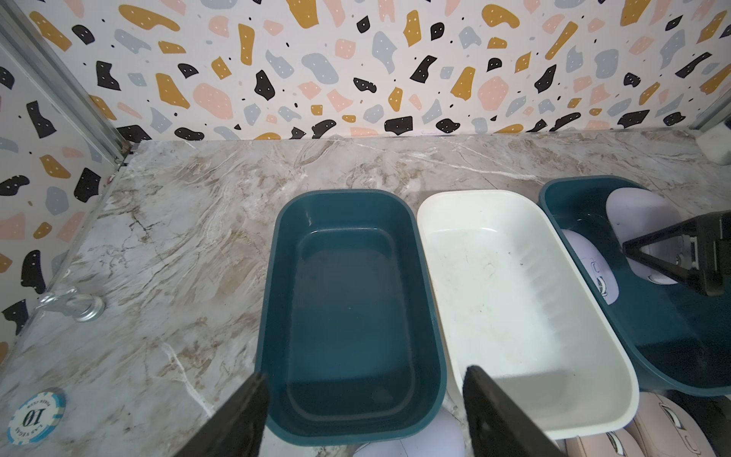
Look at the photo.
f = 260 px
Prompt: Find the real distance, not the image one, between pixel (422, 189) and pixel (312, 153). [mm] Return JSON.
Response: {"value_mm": 200}

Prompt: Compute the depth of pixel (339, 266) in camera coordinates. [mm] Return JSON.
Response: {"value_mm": 334}

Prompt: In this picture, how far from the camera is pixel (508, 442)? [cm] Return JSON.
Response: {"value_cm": 6.5}

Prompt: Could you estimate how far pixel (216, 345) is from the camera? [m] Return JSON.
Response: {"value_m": 0.286}

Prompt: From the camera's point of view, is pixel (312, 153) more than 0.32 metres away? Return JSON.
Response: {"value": true}

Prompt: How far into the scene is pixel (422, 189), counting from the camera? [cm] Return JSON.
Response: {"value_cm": 41.8}

